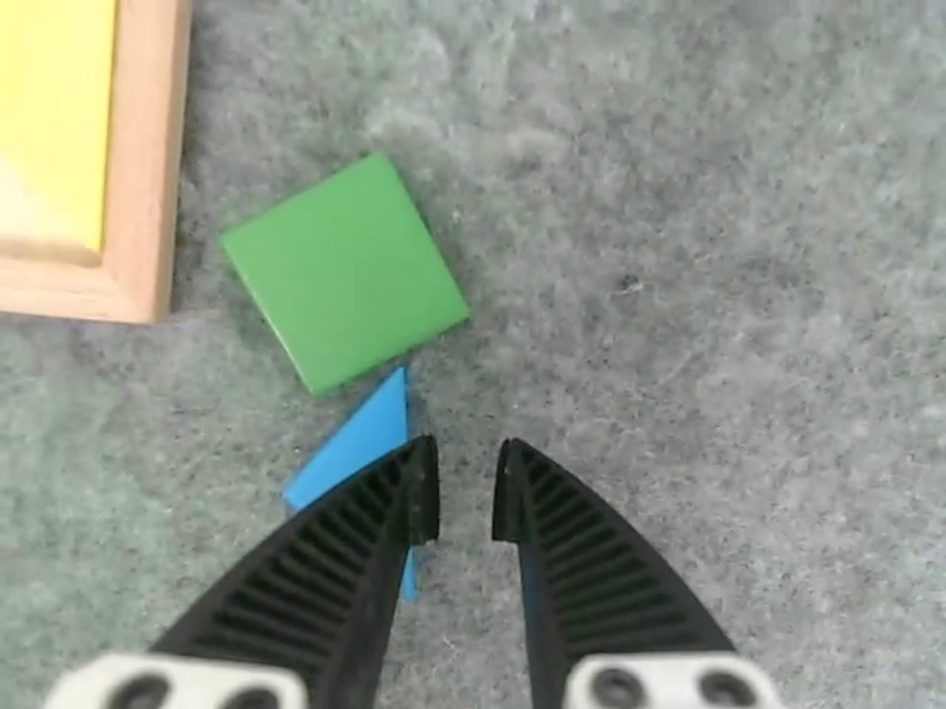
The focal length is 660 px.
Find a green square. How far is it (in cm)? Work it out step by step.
Location: (343, 269)
Endpoints: (301, 193), (389, 357)
Span in pixels = √((389 - 301)² + (357 - 193)²) = 186 px
Real span ≈ 3.5 cm
Depth = focal length · real span / span in pixels = 660 · 3.5 / 186 = 12.4 cm
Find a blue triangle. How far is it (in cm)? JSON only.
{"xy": [376, 429], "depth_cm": 13.1}
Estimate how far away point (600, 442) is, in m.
0.146
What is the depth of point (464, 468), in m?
0.143
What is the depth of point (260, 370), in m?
0.135
